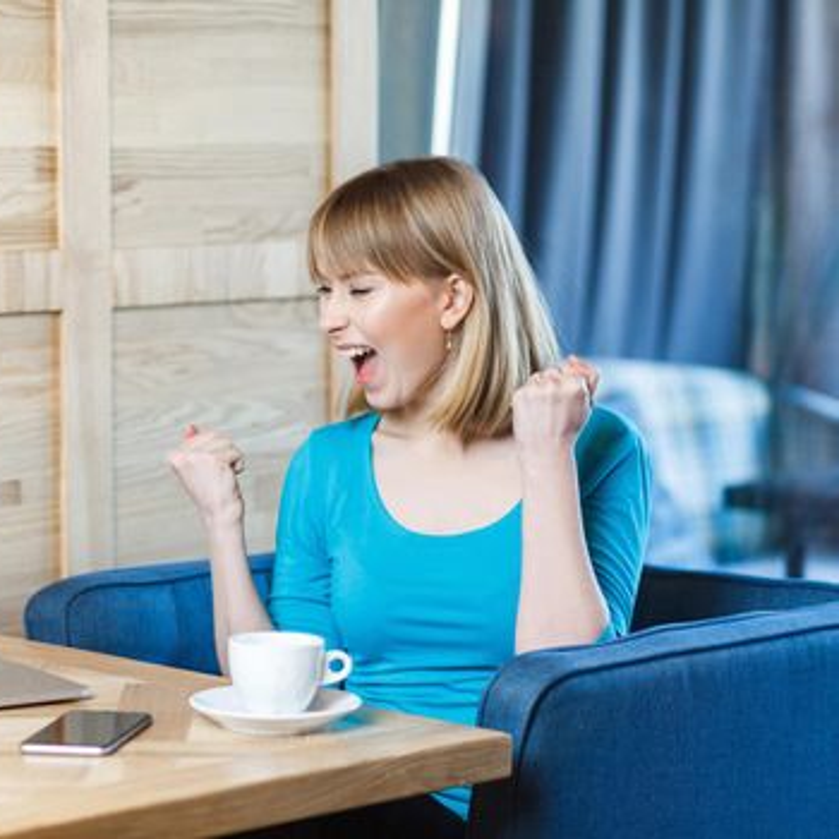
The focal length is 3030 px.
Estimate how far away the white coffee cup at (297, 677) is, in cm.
242.5
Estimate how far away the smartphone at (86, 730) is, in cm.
240.5
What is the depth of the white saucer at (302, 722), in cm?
243.1
